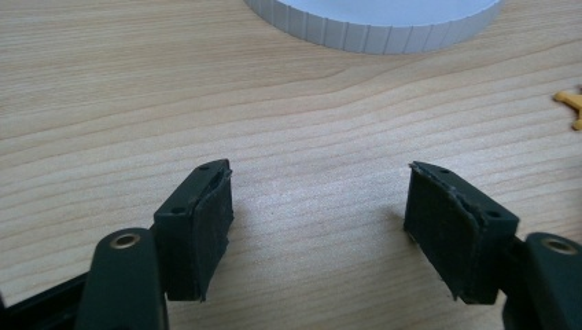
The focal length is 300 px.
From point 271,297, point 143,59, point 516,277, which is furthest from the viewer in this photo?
point 143,59

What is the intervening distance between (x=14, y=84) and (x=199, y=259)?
143 mm

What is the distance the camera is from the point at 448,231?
0.073 m

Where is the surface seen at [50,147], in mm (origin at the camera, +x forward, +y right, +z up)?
(121, -99, 7)

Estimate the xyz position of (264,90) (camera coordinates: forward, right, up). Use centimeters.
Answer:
(13.8, -1.2, 3.5)

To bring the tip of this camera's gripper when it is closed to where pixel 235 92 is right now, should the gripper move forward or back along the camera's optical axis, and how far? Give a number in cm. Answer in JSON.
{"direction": "forward", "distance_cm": 2.3}

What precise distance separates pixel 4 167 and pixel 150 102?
0.196ft

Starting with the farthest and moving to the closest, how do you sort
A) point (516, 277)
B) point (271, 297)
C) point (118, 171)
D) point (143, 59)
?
point (143, 59)
point (118, 171)
point (271, 297)
point (516, 277)

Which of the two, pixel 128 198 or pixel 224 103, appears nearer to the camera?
pixel 128 198

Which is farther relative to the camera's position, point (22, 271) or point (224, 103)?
point (224, 103)

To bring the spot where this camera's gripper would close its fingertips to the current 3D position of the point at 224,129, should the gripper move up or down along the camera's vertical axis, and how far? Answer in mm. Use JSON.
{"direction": "up", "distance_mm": 22}

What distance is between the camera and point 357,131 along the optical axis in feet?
0.415

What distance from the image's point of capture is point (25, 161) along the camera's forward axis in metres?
0.118

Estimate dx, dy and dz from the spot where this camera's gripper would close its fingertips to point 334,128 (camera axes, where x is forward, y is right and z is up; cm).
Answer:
(1.4, 0.9, 2.3)

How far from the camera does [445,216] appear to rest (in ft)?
0.242

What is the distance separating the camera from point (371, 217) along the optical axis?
10.7cm

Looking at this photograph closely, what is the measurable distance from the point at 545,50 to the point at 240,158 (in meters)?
0.165

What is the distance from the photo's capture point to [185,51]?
0.494 ft

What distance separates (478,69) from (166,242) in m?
0.157

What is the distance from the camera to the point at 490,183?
114 millimetres

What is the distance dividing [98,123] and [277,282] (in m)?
0.102

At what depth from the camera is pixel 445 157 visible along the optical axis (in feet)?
0.394

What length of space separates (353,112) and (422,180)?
0.185 feet

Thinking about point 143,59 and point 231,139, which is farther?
point 143,59

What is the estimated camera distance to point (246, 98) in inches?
5.33

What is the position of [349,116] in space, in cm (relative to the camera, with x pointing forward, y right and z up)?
(13.0, 2.5, 2.1)

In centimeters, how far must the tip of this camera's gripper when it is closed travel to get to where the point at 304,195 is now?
0.7
